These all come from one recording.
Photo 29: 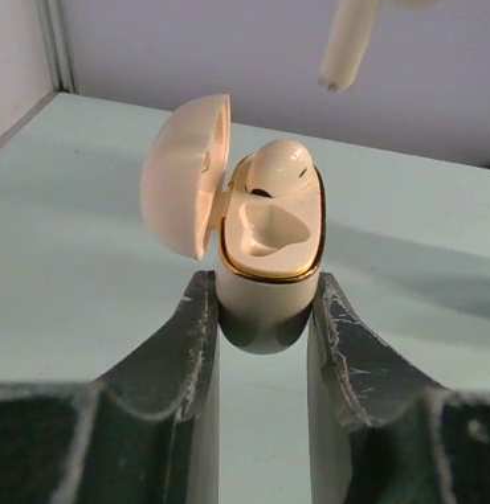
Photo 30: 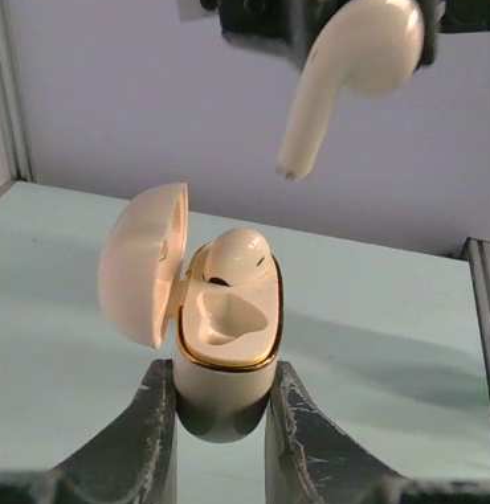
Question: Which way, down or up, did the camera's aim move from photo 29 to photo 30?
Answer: Up.

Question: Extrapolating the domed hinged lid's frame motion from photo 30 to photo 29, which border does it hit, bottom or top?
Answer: Top.

